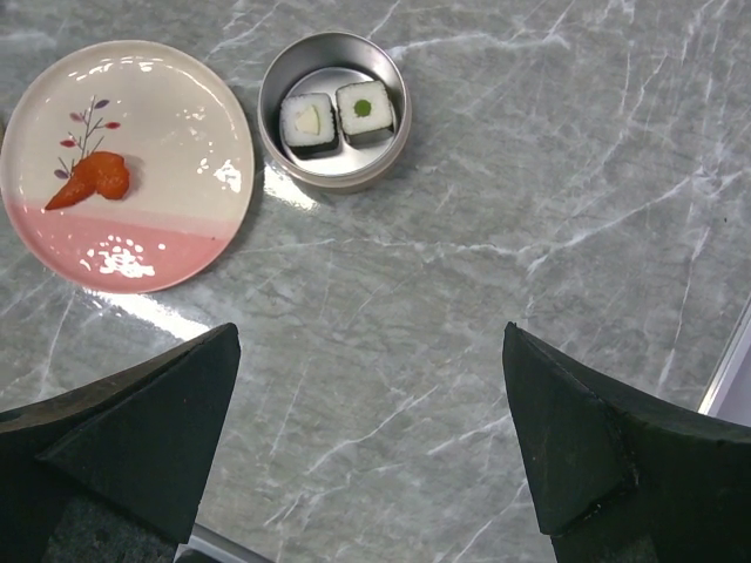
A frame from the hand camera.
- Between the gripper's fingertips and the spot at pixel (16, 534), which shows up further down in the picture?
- The spot at pixel (16, 534) is further down in the picture.
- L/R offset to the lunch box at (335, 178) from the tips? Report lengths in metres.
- Probably 0.033 meters left.
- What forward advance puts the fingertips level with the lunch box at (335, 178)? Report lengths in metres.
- 0.197 meters in the pointing direction.
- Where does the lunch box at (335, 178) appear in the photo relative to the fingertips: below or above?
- The lunch box at (335, 178) appears above the fingertips in the photo.
